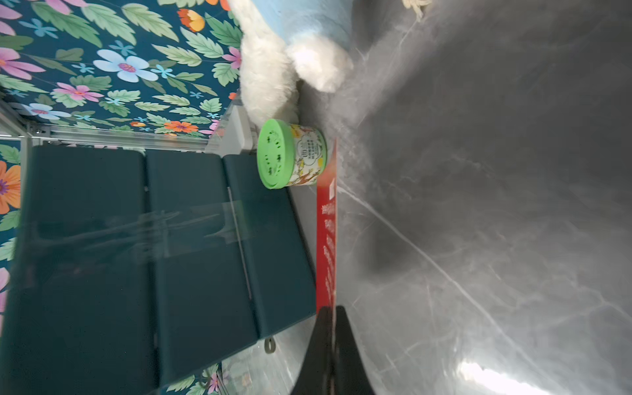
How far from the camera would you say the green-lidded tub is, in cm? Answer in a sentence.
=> The camera sees the green-lidded tub at a depth of 21.1 centimetres.
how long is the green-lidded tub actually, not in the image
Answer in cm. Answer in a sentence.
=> At full length, the green-lidded tub measures close to 8.1 centimetres.
